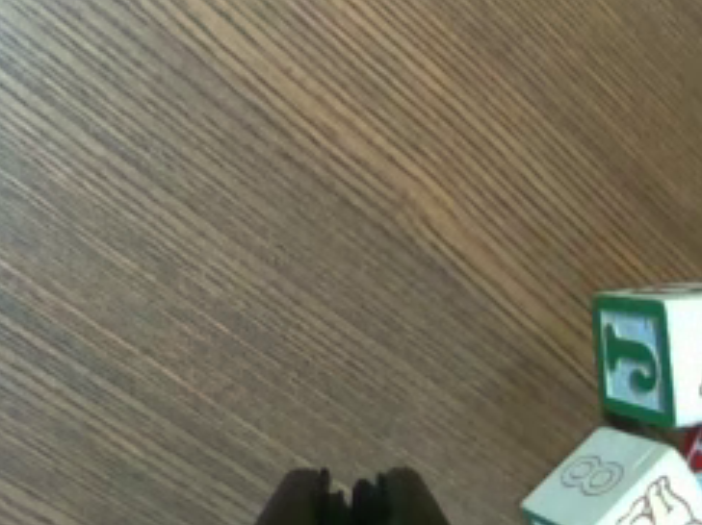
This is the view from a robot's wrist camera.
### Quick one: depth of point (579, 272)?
Around 24.2 cm.

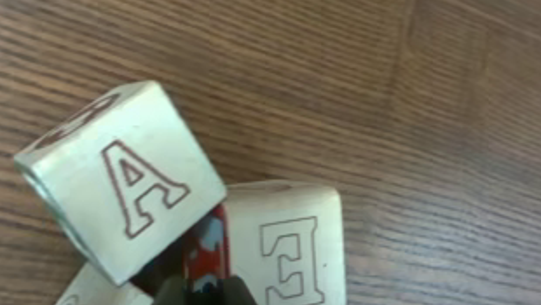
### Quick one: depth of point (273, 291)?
Around 12.8 cm.

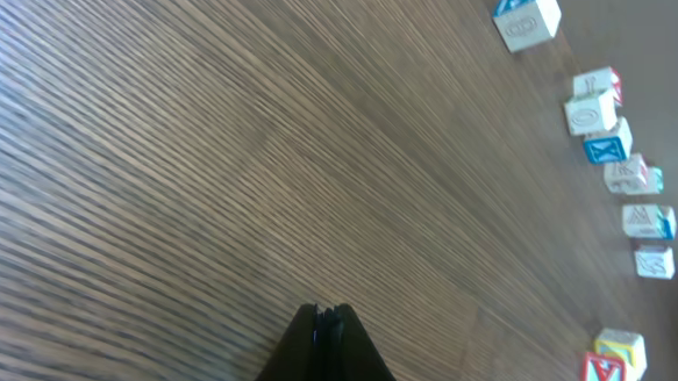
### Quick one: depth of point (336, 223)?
Around 15.8 cm.

